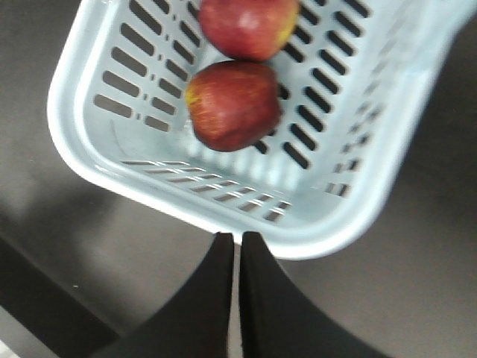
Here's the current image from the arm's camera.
The gap from the gripper tips to the red apple seen at <250, 30> is around 8.7 inches.
Seen from the hand camera, aiming at the basket seen at <358, 65> calls for a shift up.
The approach-axis offset between the TCP and the basket seen at <358, 65> is 9.6 inches.
To reach the basket seen at <358, 65>, the hand has to go right.
